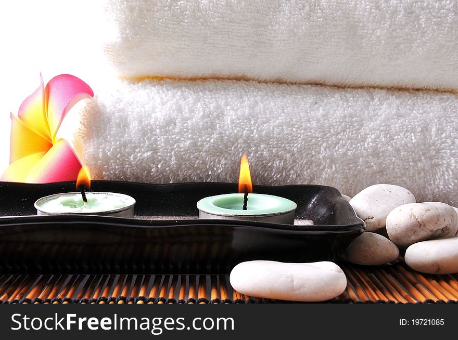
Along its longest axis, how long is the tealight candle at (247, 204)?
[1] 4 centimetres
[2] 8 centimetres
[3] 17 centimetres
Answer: [1] 4 centimetres
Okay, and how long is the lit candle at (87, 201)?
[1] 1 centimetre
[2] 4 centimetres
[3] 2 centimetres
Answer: [2] 4 centimetres
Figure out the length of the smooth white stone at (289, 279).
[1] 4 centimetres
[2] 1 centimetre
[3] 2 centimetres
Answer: [1] 4 centimetres
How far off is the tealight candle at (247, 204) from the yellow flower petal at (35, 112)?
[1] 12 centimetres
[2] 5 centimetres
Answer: [1] 12 centimetres
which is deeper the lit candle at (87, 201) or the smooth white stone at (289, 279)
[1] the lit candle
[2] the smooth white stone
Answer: [1] the lit candle
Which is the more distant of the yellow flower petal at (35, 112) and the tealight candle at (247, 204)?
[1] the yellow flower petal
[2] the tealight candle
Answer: [1] the yellow flower petal
